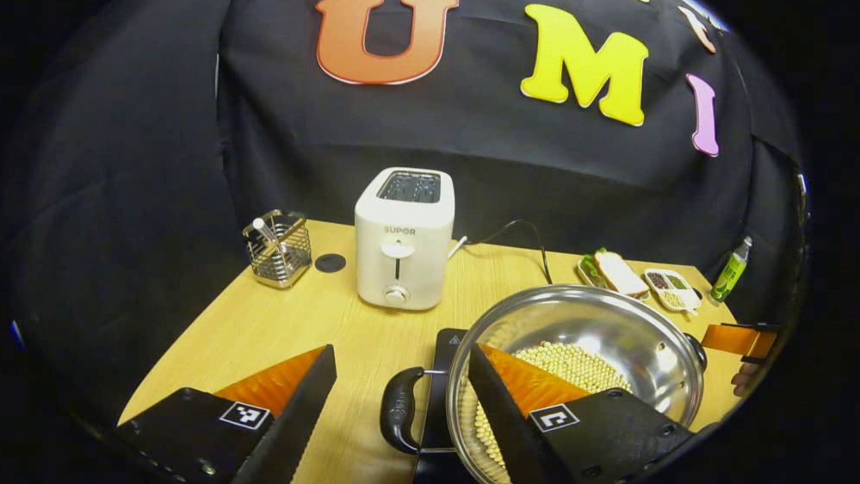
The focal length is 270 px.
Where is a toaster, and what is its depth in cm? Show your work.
Pixel: (408, 201)
Opposite edges: (356, 234), (449, 241)
Span in the image = √((449 − 356)² + (241 − 234)²) = 93 px
Physical span ≈ 11.1 cm
Depth = focal length × physical span / span in the image = 270 × 11.1 / 93 = 32.2 cm
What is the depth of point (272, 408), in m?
0.075
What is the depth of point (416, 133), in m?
0.563
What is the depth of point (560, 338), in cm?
24.9
